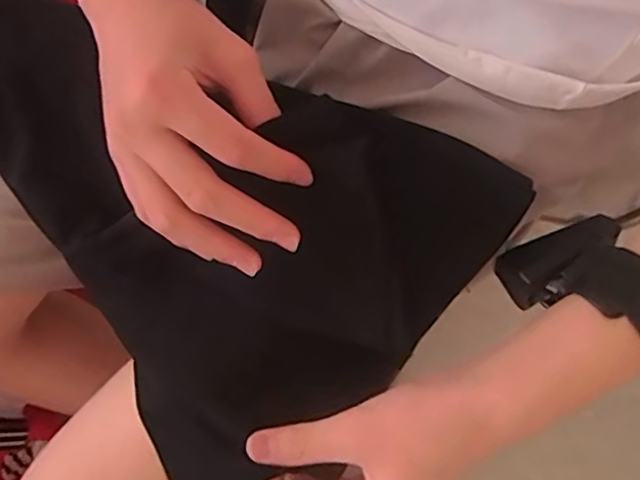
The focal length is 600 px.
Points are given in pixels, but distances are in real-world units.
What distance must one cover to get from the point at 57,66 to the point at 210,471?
0.27 m

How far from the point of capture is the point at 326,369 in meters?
0.34

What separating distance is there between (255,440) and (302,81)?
0.705 feet

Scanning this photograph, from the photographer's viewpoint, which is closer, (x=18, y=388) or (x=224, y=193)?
(x=224, y=193)

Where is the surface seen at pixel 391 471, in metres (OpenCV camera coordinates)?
(0.034, 0.111, 0.298)

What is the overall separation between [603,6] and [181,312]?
0.29 meters

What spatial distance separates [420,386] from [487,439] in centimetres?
3.9

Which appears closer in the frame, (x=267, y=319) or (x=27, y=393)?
(x=267, y=319)

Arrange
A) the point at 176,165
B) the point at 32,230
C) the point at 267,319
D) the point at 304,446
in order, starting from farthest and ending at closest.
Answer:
the point at 32,230 > the point at 267,319 > the point at 304,446 > the point at 176,165

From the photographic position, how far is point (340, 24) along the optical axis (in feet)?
1.19

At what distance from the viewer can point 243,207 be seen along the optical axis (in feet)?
0.95

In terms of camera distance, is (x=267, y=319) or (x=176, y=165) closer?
(x=176, y=165)

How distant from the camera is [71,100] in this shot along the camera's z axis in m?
0.38

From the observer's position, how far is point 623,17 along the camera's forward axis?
32.8 cm

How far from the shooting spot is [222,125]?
0.28m

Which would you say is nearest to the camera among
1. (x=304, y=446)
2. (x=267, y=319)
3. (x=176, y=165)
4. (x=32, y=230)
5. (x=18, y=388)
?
(x=176, y=165)

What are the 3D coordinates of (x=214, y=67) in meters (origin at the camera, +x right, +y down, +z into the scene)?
(-0.053, -0.086, 0.293)

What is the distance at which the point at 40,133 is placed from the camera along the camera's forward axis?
37.3 centimetres

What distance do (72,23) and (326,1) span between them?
0.540ft

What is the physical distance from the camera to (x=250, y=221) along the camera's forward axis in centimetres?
29.3

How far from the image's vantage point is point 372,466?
302 mm

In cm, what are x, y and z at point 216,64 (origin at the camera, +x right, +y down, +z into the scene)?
(-5.2, -8.7, 29.4)

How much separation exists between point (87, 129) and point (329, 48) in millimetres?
162
